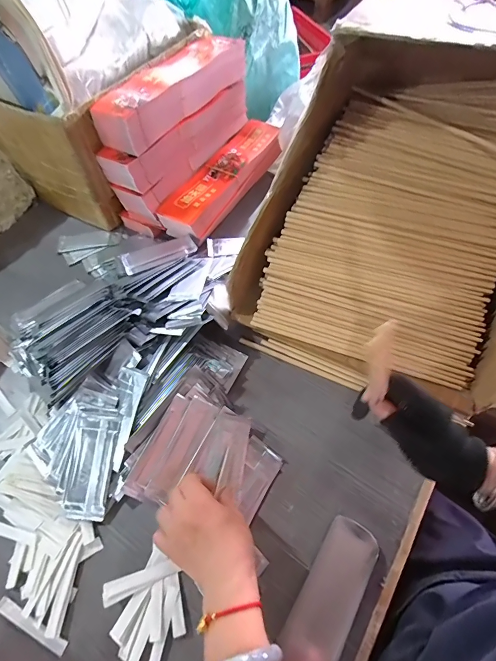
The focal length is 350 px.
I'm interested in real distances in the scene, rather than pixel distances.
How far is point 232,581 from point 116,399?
0.809 ft

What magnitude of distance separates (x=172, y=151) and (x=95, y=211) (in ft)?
0.596

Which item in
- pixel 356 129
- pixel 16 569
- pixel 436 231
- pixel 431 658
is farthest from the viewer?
pixel 356 129

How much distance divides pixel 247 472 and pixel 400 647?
0.223 meters

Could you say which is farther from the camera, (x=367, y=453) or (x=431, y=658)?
(x=367, y=453)

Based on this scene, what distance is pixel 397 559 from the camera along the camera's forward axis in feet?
1.301

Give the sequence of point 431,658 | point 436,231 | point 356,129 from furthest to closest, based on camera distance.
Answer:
point 356,129, point 436,231, point 431,658

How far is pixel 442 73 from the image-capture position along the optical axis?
1.922 ft

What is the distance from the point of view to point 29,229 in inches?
28.63

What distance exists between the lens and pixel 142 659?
0.363 meters

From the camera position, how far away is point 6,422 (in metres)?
0.497

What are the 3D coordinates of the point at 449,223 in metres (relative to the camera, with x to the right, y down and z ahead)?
(0.283, -0.150, 0.494)

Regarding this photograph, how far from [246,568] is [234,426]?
0.534ft

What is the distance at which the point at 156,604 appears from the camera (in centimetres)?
37.9

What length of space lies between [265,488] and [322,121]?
0.531 metres

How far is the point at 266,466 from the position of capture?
1.471 feet

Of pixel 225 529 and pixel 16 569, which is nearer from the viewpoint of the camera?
pixel 225 529

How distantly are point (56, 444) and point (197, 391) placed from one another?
0.193 m

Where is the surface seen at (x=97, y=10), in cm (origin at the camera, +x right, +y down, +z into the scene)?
(-28.3, -60.2, 66.1)

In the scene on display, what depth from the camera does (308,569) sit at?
39.5 cm

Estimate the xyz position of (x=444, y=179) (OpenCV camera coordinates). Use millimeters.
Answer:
(284, -219, 509)

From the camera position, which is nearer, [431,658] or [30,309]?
[431,658]

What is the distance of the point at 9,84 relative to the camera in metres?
0.549
